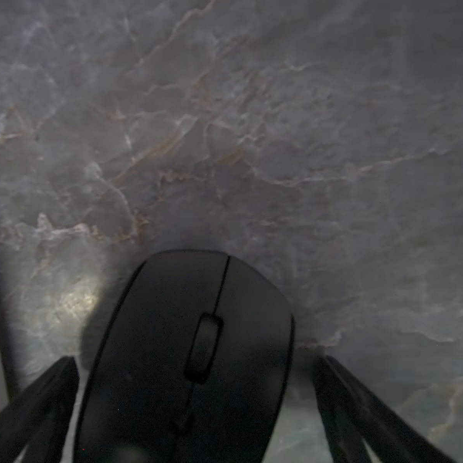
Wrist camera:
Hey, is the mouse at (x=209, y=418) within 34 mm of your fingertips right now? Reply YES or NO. YES.
